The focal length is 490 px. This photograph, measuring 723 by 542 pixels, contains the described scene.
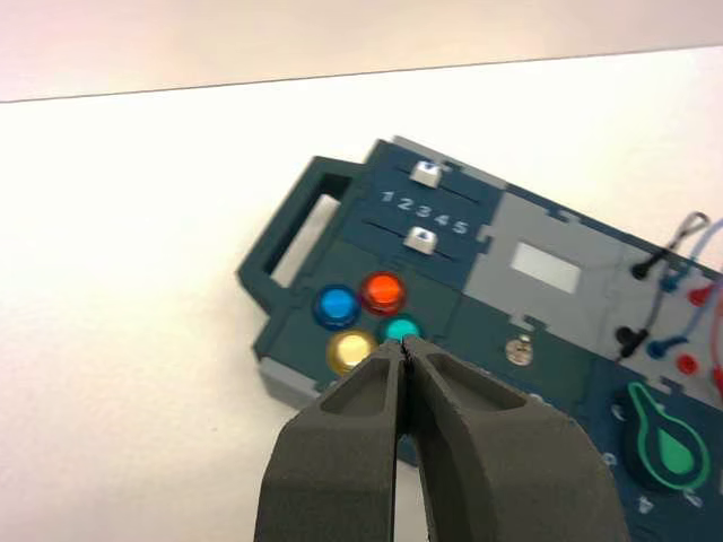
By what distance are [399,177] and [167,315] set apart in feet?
0.719

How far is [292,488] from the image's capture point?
70 millimetres

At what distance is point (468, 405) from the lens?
0.092 m

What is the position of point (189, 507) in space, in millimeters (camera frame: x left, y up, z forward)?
(121, -167, 345)

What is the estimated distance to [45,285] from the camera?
1.341 feet

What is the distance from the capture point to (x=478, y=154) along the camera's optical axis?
0.507m

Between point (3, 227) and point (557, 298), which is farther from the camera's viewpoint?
point (3, 227)

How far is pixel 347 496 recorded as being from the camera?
69 millimetres

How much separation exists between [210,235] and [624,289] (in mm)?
341

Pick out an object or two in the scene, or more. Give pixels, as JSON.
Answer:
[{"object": "yellow button", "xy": [349, 351]}, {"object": "green button", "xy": [400, 330]}]

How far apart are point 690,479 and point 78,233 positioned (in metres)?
0.490

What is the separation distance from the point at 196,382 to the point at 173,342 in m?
0.039

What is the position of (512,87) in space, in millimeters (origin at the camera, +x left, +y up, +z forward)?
(-173, 210, 556)

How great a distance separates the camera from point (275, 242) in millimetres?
346

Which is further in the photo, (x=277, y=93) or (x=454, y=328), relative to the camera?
(x=277, y=93)

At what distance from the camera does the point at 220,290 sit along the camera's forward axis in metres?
0.417

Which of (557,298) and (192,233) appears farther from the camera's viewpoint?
(192,233)

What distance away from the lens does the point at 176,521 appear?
34.0 cm
